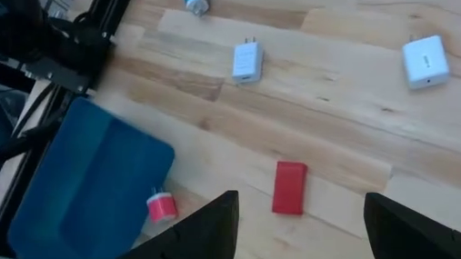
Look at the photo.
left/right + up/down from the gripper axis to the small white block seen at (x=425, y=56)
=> The gripper should go 148 mm to the right and 43 mm up.
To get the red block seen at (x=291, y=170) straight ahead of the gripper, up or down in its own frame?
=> To aim directly at the red block seen at (x=291, y=170), the end effector must shift, in its own frame, down.
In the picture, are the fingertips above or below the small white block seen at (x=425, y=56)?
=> In the picture, the fingertips are below the small white block seen at (x=425, y=56).
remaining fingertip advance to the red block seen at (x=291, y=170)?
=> Roughly 231 mm.
